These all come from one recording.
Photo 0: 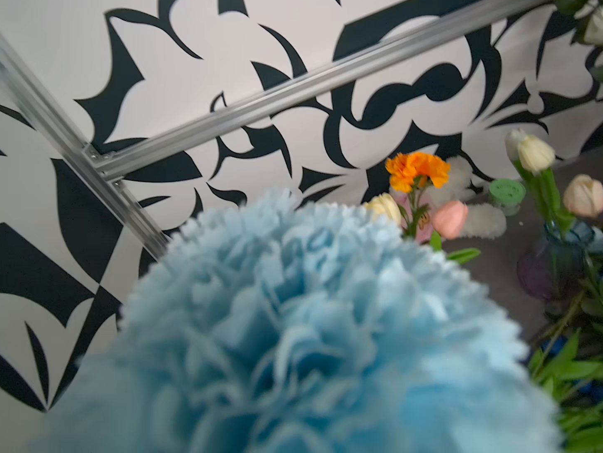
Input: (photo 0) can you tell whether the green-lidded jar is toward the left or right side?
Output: right
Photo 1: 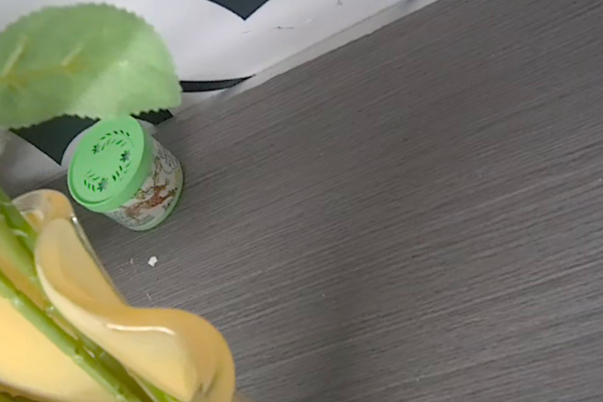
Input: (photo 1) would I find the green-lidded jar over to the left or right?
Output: left
